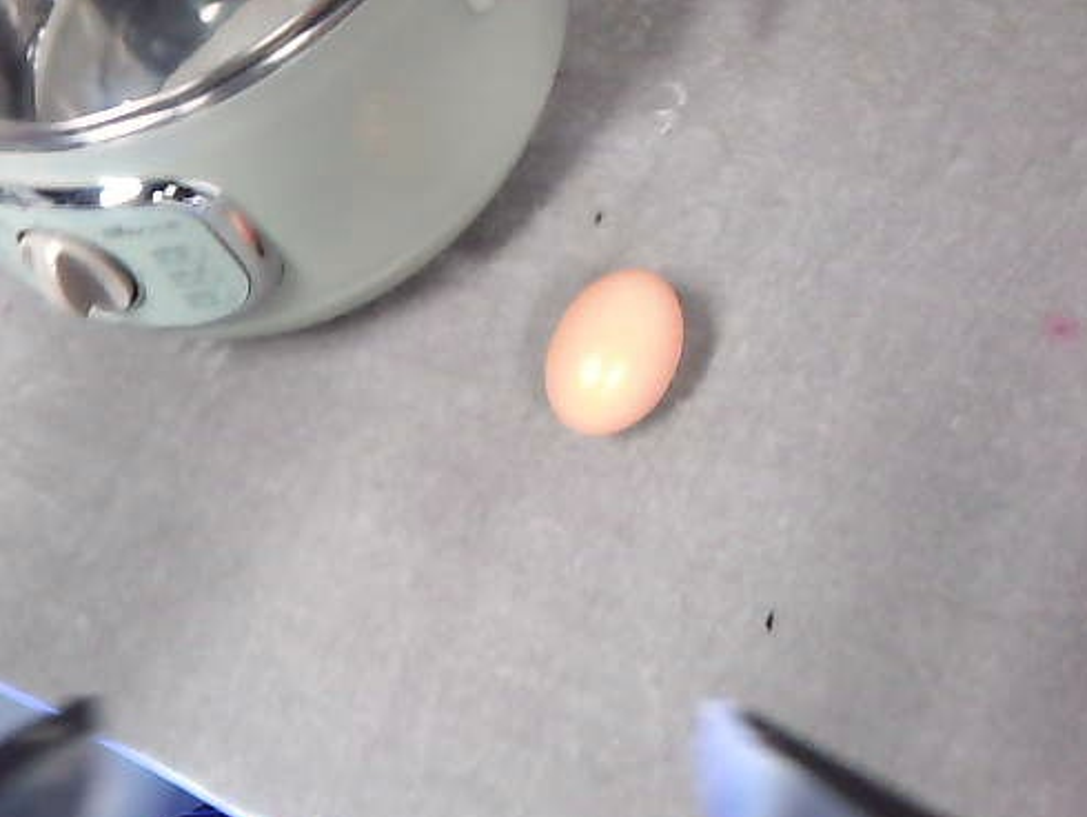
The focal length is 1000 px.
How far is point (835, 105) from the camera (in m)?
0.374
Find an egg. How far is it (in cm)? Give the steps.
Position in the image: (617, 343)
Edges: (614, 274), (614, 431)
Size in pixels = 431 - 274 = 157 px
True size ≈ 5.5 cm
Depth = focal length · true size / size in pixels = 1000 · 5.5 / 157 = 35.0 cm
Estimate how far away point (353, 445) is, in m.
0.387
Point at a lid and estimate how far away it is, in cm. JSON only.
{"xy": [5, 74], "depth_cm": 40.8}
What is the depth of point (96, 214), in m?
0.304
